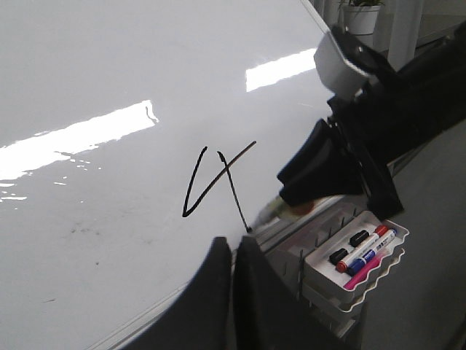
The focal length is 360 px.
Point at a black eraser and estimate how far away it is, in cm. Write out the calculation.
Position in the image: (340, 253)
Opposite edges: (330, 262), (345, 249)
Apparent size = sqrt((345 - 330)**2 + (262 - 249)**2) = 20 px
Real size ~ 3.4 cm
Depth = focal length * real size / apparent size = 360 * 3.4 / 20 = 61.2 cm
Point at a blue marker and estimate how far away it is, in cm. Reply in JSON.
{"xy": [358, 264], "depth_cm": 57.1}
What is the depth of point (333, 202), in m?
0.456
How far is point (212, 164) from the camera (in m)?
0.399
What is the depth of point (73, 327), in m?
0.274
